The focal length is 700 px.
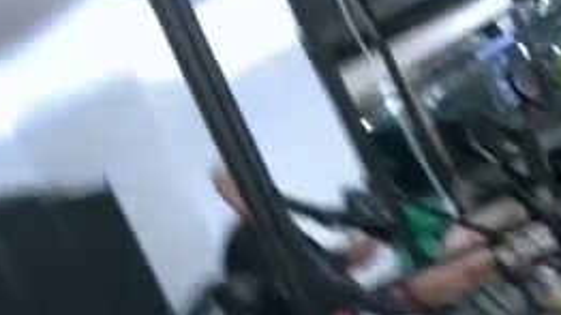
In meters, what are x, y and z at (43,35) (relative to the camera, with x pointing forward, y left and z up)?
(3.508, 1.084, 0.556)

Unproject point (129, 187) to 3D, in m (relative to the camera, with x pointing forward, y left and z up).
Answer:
(3.462, 0.707, -0.152)

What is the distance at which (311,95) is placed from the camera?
3.282 metres

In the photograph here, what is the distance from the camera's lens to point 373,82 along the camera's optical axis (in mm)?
3427

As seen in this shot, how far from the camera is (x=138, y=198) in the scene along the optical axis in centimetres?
345.8

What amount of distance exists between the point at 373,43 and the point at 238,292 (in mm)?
2411

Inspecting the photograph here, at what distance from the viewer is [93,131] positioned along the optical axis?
11.417 feet

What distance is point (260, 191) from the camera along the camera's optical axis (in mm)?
845

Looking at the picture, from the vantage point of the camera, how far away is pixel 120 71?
3.509m

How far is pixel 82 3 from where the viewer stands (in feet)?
11.554

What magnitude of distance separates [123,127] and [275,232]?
2.763 meters

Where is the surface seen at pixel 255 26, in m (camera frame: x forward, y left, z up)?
(3.446, 0.101, 0.612)

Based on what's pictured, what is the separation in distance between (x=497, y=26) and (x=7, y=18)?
2325 millimetres

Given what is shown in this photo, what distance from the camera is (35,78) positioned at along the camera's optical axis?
349.3cm

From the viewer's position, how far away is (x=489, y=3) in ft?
11.277
